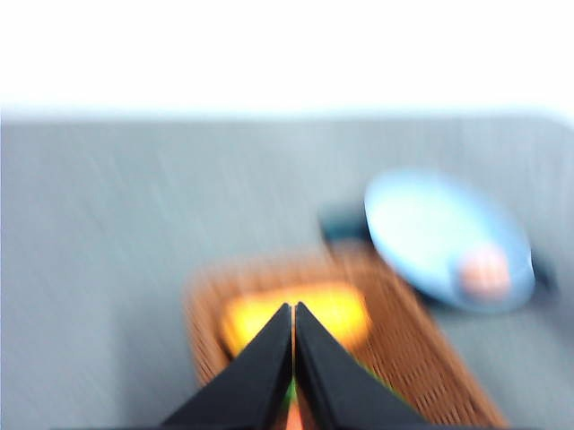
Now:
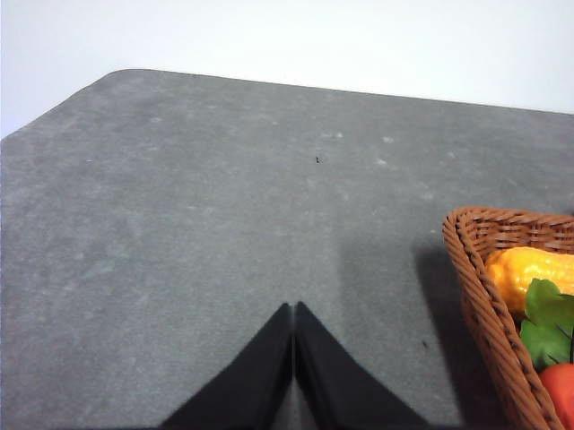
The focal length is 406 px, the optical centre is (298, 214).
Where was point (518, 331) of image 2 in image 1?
hidden
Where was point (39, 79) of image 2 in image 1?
out of view
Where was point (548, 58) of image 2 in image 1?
[310, 64]
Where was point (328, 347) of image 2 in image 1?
on the gripper
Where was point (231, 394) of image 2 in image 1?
on the gripper
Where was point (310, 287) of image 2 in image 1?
[83, 372]
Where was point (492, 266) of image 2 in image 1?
[227, 325]
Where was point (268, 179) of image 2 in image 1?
[38, 251]
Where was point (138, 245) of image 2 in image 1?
out of view
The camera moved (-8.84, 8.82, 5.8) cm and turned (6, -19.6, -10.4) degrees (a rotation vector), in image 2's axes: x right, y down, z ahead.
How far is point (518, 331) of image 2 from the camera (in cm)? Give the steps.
Match in image 1: hidden, so can't triangulate
Depth by eye ≈ 23.3 cm
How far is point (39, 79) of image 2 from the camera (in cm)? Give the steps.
Match in image 1: out of view, so can't triangulate
Depth by eye ≈ 72.0 cm
